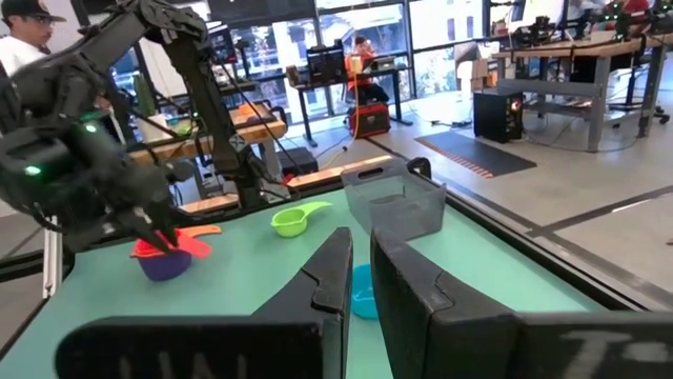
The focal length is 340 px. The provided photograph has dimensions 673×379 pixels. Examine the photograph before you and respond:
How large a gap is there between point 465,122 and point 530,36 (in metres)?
1.009

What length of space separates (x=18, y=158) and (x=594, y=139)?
3233 mm

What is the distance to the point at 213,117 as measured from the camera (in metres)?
0.650

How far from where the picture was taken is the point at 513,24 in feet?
11.574

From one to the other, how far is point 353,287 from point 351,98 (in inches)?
145.90

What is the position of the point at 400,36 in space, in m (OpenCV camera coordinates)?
(0.898, -2.043, 4.640)

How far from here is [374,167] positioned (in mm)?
710

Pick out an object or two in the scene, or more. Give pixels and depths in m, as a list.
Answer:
- red cup (187,246): 0.548 m
- orange cup (200,231): 0.679 m
- purple cup (163,262): 0.542 m

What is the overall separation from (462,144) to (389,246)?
3.414 m

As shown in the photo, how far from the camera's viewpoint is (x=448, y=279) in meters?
0.073

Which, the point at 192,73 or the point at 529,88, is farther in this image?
the point at 529,88

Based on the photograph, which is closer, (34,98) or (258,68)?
(34,98)

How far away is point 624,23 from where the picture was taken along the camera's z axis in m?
2.447

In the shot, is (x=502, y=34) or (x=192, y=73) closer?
(x=192, y=73)

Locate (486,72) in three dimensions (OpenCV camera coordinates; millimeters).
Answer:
(2159, -1619, 4820)

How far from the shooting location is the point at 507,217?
1969mm

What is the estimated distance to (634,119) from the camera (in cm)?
278.2

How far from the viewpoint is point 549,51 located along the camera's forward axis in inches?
108.46
